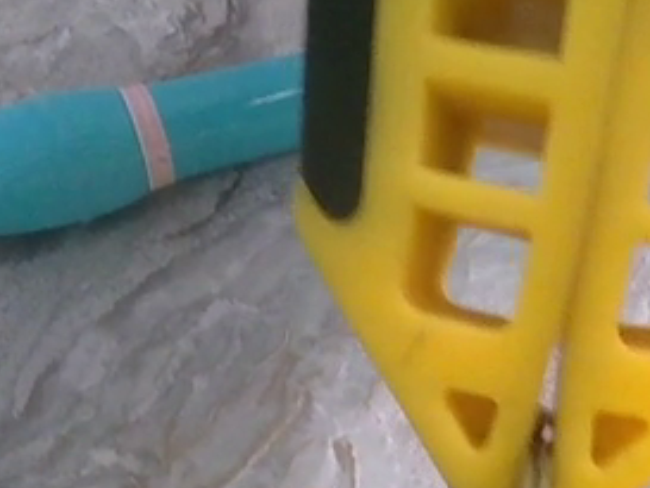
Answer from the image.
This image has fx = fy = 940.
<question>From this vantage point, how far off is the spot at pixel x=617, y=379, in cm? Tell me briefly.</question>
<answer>From the lens, the spot at pixel x=617, y=379 is about 8.1 cm away.</answer>
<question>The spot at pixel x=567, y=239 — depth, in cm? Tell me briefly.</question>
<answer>From the viewpoint of this photo, the spot at pixel x=567, y=239 is 7.8 cm away.</answer>
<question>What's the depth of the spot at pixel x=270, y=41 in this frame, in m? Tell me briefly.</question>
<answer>The range from the camera to the spot at pixel x=270, y=41 is 0.413 m.</answer>
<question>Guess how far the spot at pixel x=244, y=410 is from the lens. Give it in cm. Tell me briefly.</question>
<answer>The spot at pixel x=244, y=410 has a depth from the camera of 28.6 cm.</answer>
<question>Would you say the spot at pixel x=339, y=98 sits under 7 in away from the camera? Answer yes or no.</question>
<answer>yes</answer>
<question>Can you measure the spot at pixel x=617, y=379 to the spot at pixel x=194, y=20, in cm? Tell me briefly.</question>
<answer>The spot at pixel x=617, y=379 and the spot at pixel x=194, y=20 are 37.2 cm apart.</answer>
